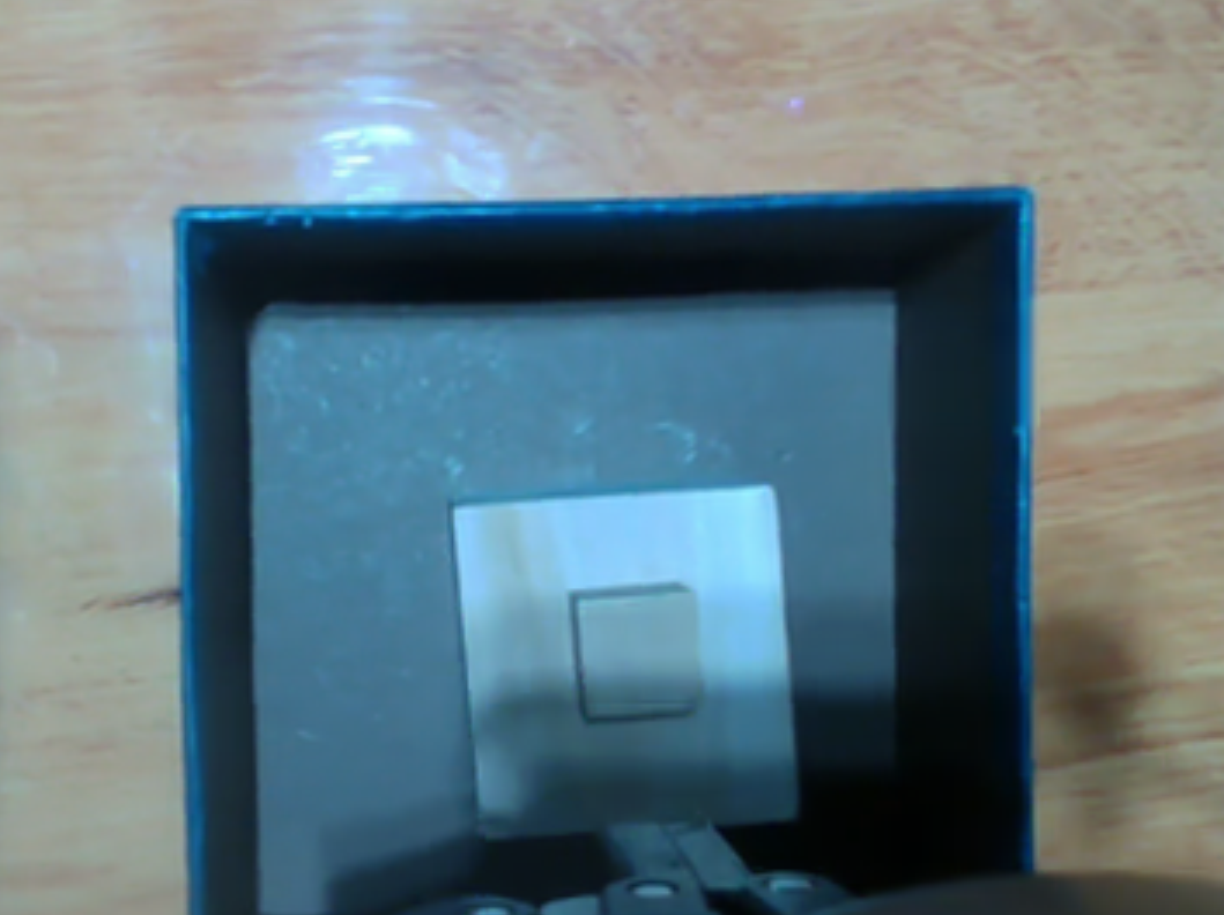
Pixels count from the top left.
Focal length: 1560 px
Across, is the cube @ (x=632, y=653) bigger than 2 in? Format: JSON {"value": false}
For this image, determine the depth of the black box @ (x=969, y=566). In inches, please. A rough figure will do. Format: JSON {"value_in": 12}
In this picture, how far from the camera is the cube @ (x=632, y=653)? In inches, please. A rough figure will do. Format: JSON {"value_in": 11}
